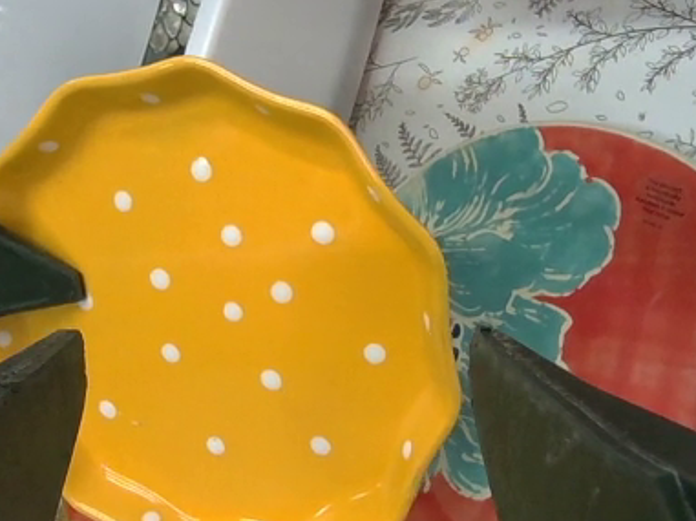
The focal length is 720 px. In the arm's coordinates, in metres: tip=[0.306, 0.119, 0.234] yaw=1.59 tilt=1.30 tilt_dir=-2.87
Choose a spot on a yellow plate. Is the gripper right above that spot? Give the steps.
Yellow plate: at (260, 318)
Spot straight below the gripper: (620, 424)
Error right in the image ≈ -0.075 m
Error up in the image ≈ 0.030 m
Image right, in the arm's axes = (cos(yaw), sin(yaw)) = (cos(1.59), sin(1.59)) = (-0.019, 1.000)
Image up, in the arm's axes = (-sin(yaw), cos(yaw)) = (-1.000, -0.019)
Move = error right · image right + error up · image up = -0.075 · (-0.019, 1.000) + 0.030 · (-1.000, -0.019) = (-0.029, -0.076) m
Target = tip + move = (0.306, 0.119) + (-0.029, -0.076) = (0.277, 0.043) m
Distance to move = √((-0.029)² + (-0.076)²) = 0.081 m
Lined up (within 0.02 m)? 0.081 ≥ 0.02, so no
